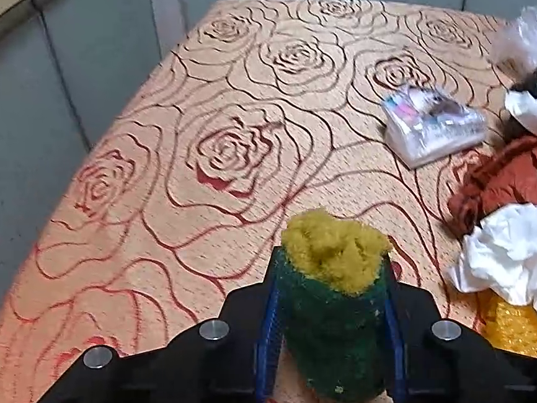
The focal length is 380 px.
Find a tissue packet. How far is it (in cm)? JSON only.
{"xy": [434, 123], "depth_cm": 25.0}
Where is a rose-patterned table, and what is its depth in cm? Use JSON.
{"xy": [214, 151], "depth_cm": 25.8}
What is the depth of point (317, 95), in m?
0.314
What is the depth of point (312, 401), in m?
0.142
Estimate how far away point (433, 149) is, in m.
0.249
